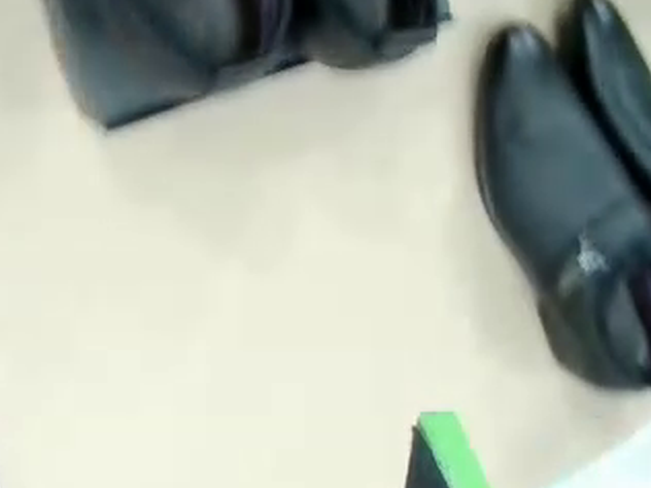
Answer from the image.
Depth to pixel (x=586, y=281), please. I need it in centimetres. 47.2 centimetres
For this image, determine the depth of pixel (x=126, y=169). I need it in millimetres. 429 millimetres
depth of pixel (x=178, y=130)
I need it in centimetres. 43.7 centimetres
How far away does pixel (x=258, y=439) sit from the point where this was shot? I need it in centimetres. 48.0 centimetres
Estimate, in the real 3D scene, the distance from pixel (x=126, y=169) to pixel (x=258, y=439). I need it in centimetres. 19.5 centimetres
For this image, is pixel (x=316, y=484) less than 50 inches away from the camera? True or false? true
